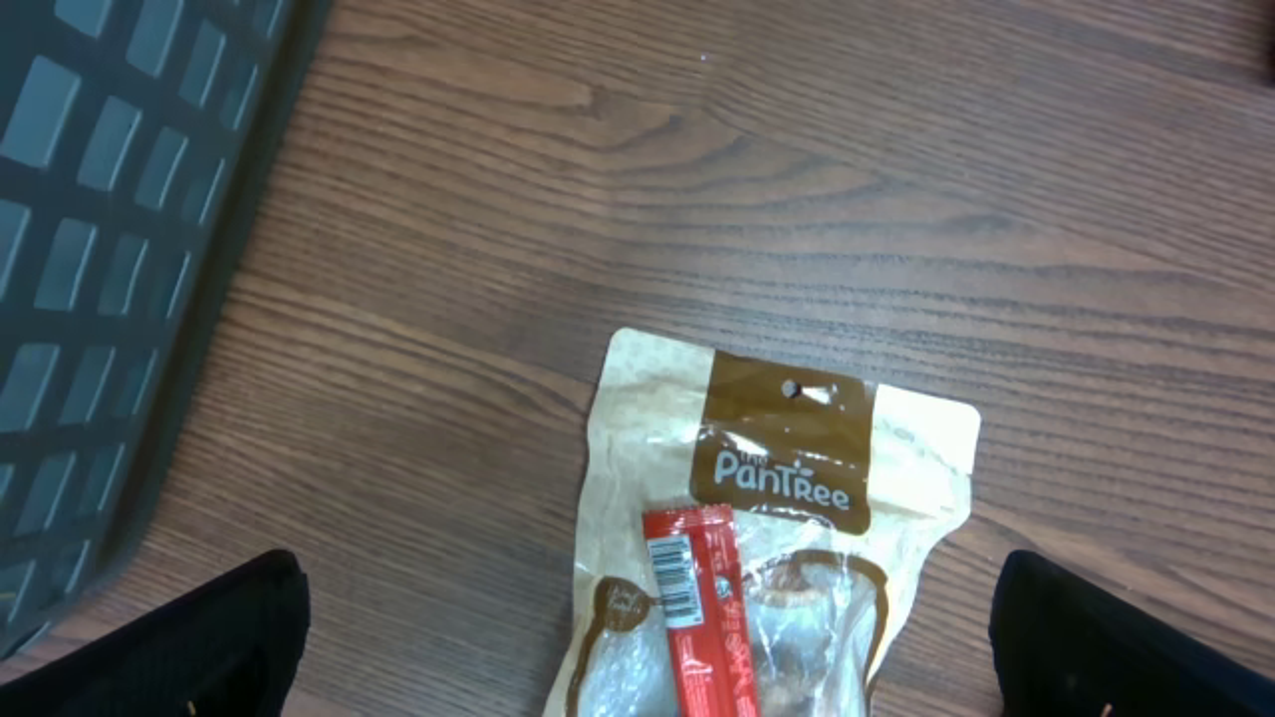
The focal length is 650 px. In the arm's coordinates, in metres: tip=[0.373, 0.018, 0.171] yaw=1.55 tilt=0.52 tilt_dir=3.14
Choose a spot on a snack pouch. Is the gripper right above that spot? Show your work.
Snack pouch: at (833, 455)
Spot straight below the gripper: (639, 473)
Error right in the picture ≈ 0.077 m
Error up in the picture ≈ 0.008 m
Picture right, in the arm's axes = (cos(yaw), sin(yaw)) = (cos(1.55), sin(1.55)) = (0.021, 1.000)
Picture up, in the arm's axes = (-sin(yaw), cos(yaw)) = (-1.000, 0.021)
Move = error right × picture right + error up × picture up = 0.077 × (0.021, 1.000) + 0.008 × (-1.000, 0.021) = (-0.006, 0.077) m
Goal = tip + move = (0.373, 0.018) + (-0.006, 0.077) = (0.367, 0.095) m
Length of the move = √((-0.006)² + 0.077²) = 0.077 m
Lined up (within 0.02 m)? 0.077 ≥ 0.02, so no
